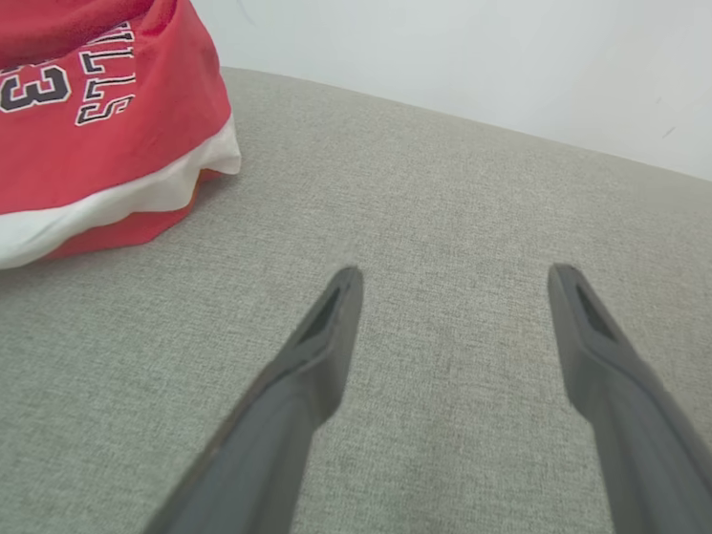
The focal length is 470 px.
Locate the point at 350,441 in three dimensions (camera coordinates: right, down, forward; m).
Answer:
(-0.002, 0.067, 0.178)

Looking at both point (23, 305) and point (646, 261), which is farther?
point (646, 261)

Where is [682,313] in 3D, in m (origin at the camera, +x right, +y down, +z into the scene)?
(0.181, 0.026, 0.226)

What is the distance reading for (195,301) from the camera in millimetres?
222

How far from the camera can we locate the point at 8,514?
0.534 ft

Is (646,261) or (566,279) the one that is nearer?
(566,279)

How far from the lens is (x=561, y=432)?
17.9 centimetres

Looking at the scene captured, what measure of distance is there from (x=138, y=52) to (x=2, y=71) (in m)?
0.069

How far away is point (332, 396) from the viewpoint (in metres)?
0.088

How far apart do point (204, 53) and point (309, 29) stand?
1.348 feet

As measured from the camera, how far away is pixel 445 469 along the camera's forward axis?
6.70 inches

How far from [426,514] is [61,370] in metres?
0.150

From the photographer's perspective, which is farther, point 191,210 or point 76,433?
point 191,210

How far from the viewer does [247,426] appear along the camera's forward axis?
7.2 cm

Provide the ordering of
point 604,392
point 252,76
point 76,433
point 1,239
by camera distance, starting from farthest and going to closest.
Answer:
point 252,76 → point 1,239 → point 76,433 → point 604,392

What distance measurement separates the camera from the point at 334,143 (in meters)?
0.345

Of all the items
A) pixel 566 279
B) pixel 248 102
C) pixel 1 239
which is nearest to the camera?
pixel 566 279

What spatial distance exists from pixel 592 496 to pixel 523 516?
3.0 centimetres

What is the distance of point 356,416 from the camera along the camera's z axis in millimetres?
184

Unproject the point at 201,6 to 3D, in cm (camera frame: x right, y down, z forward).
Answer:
(-19.3, -32.9, 61.6)

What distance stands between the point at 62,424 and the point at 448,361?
14.7cm

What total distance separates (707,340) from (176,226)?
287mm

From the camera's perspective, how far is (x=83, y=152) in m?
0.218
